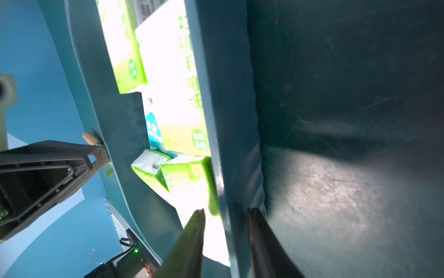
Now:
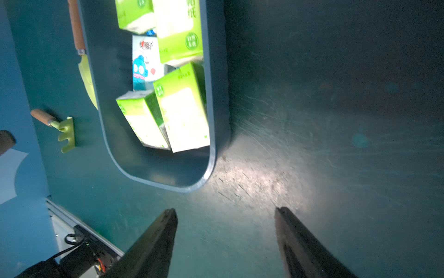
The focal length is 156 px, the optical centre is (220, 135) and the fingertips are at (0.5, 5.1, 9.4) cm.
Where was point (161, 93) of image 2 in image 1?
[170, 183]
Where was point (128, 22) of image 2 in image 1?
[127, 90]
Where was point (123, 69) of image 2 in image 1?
[140, 122]
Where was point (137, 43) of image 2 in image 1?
[146, 99]
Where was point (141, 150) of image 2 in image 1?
[168, 208]
